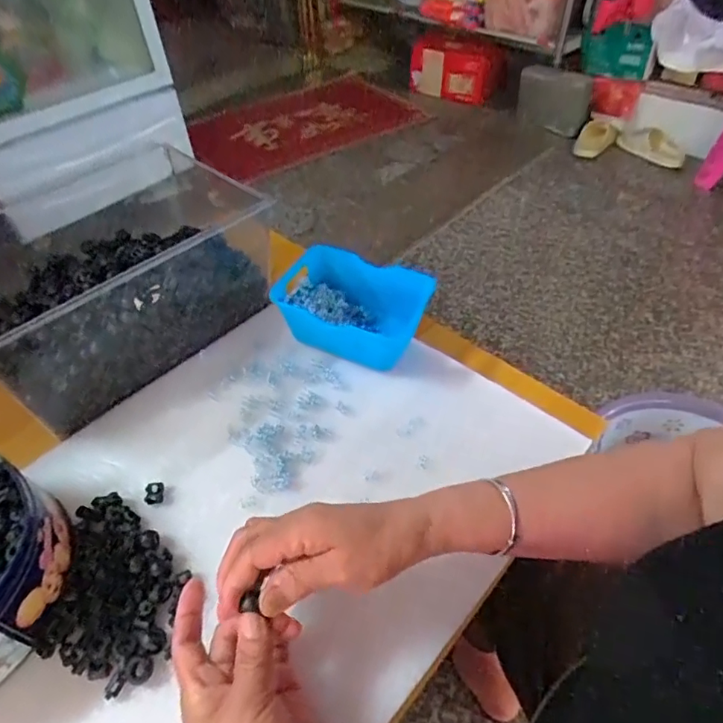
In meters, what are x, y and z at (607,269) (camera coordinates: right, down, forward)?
(0.661, -0.247, 1.376)

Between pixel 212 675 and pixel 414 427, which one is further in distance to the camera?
pixel 414 427

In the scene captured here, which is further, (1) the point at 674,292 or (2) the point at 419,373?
(1) the point at 674,292

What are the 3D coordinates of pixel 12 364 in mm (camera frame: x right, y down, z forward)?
(-322, 2, 473)

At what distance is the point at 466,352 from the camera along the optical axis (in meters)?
0.581

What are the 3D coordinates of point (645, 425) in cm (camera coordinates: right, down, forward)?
(42.8, 9.6, 77.1)

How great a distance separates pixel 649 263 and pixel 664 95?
0.654 meters

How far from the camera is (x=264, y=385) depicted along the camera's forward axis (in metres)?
0.541

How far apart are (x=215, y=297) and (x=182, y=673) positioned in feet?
1.150

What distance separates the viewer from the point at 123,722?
34.6 cm

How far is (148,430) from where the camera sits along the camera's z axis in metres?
0.503

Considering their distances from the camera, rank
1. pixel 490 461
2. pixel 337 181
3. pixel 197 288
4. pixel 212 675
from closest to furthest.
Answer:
1. pixel 212 675
2. pixel 490 461
3. pixel 197 288
4. pixel 337 181

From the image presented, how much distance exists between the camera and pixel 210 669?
1.078 feet

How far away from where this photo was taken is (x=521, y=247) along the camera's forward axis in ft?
4.643

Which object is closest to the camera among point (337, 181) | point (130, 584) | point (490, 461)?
point (130, 584)

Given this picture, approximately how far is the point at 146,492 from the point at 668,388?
1.107 meters

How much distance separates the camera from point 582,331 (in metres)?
1.258

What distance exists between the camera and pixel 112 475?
465mm

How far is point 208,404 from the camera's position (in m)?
0.528

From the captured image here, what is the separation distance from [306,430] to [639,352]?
38.75 inches

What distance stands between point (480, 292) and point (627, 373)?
0.408 meters

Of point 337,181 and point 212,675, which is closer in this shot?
point 212,675

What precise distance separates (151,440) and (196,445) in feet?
0.144
